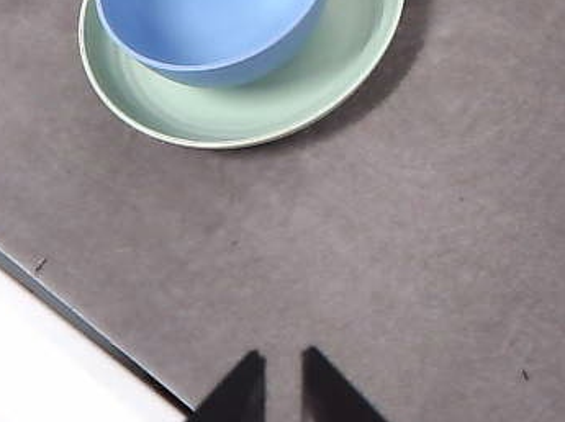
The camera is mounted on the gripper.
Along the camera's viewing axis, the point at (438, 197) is 39 centimetres out.
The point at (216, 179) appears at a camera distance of 42 centimetres.
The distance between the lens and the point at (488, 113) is 40 centimetres.
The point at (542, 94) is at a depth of 40 centimetres.
